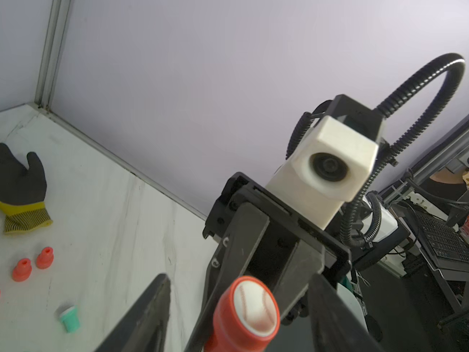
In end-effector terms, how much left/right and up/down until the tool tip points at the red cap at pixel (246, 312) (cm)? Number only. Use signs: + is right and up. 0.2, -1.7
